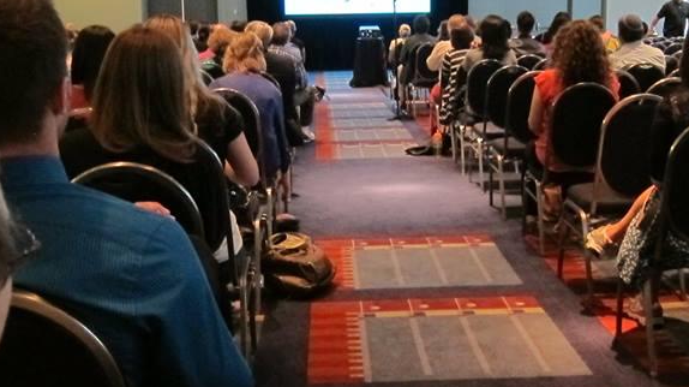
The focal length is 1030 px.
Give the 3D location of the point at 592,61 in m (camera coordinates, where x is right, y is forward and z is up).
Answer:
(1.22, 5.03, 0.65)

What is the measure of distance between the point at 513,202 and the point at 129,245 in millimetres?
5683

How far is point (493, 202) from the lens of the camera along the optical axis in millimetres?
6955

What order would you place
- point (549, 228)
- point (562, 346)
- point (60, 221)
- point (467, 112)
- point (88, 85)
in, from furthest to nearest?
point (467, 112), point (549, 228), point (562, 346), point (88, 85), point (60, 221)

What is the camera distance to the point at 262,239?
469cm

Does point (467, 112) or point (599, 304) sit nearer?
point (599, 304)

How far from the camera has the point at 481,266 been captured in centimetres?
531

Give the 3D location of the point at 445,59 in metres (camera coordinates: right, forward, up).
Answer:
(0.88, 8.94, 1.17)

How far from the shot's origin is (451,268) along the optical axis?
5.28 metres

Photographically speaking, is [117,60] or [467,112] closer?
[117,60]

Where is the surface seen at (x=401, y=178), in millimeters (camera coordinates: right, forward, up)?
(448, 8046, 117)

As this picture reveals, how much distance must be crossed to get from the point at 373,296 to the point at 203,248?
2.76m

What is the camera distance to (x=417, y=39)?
11982mm

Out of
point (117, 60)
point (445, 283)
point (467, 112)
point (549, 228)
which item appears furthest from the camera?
point (467, 112)

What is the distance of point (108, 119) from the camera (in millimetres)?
2916

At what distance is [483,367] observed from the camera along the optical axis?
3.86 metres

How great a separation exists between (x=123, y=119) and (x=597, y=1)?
17027mm

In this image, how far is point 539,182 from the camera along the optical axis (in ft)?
17.3

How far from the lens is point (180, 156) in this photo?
116 inches

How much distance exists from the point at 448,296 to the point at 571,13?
49.8 ft

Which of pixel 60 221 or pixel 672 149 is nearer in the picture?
pixel 60 221

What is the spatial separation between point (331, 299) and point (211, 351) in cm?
324

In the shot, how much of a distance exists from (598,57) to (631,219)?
129cm
